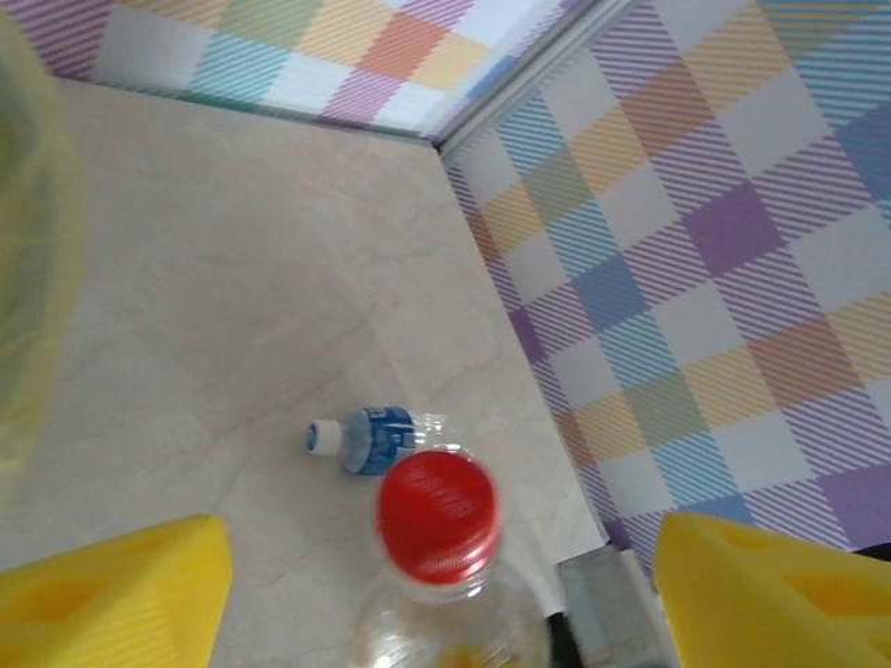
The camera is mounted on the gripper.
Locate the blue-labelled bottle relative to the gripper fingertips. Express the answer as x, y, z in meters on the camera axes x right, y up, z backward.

(-0.054, -0.054, -0.385)

